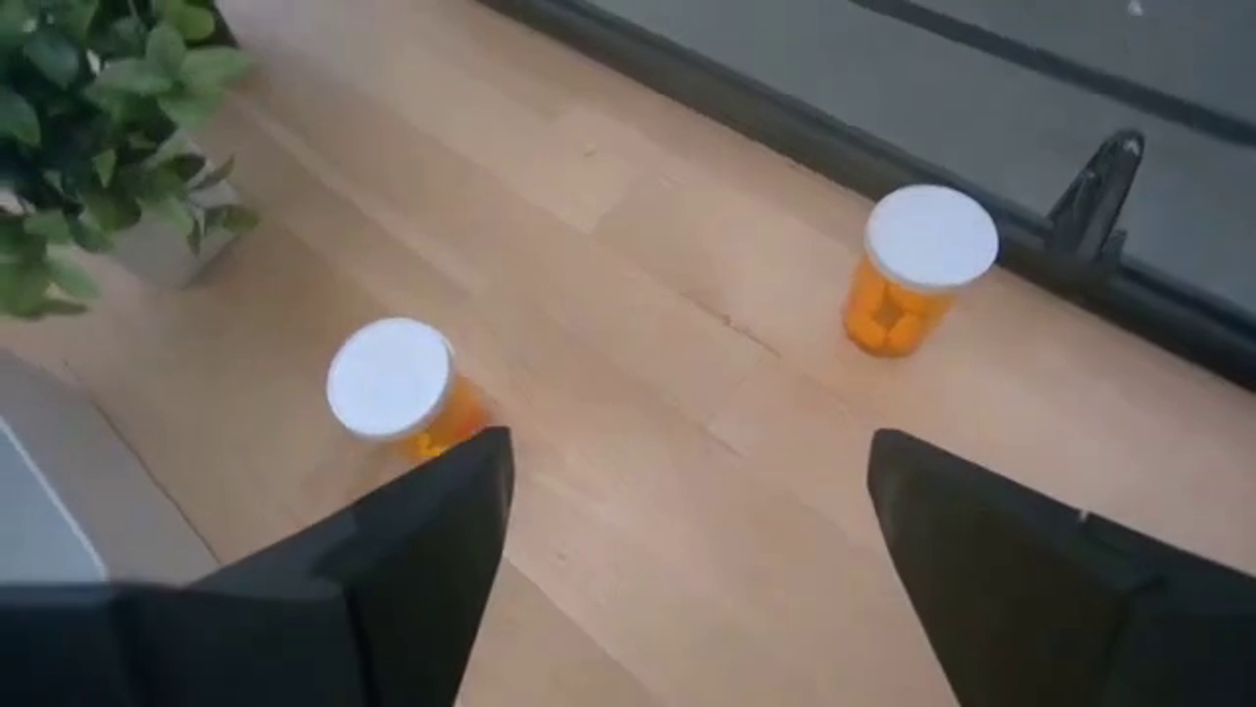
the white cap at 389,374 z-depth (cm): 23.0
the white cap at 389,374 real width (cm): 4.6
